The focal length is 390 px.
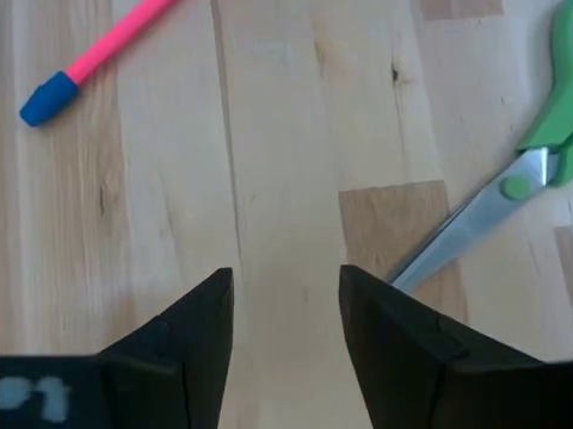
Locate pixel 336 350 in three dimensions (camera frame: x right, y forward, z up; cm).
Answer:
(1.9, 15.4, -5.4)

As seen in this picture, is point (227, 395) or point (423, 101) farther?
point (423, 101)

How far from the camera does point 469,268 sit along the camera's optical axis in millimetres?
166

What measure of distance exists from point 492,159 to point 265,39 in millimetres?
112

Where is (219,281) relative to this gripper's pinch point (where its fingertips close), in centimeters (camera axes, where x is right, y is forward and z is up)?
(-1.8, -1.7, 0.4)

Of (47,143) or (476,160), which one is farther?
(476,160)

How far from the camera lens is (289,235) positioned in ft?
0.523

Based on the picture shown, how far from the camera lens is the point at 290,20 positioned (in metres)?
0.174

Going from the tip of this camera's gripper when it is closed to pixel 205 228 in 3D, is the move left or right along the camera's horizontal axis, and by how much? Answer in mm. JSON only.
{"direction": "left", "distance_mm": 34}

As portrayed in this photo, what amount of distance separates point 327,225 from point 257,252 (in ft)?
0.102

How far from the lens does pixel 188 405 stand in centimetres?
5.7

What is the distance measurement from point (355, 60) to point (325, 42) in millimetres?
16

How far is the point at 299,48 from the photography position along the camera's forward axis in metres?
0.173

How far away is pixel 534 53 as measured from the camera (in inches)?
7.29

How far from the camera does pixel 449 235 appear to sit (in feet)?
0.540

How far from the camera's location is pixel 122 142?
0.516 feet

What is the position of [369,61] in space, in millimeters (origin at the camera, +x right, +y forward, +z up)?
(36, 176, 68)

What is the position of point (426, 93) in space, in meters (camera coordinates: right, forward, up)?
(0.061, 0.176, 0.054)

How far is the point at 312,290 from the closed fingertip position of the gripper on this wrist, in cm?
4.9

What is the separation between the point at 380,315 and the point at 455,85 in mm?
137

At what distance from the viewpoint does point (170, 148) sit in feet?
0.522

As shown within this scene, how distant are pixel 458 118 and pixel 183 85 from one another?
0.121 meters

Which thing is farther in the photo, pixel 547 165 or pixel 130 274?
pixel 547 165

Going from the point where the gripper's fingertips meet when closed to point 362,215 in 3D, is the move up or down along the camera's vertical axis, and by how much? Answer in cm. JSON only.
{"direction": "up", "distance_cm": 2.0}

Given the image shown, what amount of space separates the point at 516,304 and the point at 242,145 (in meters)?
0.131
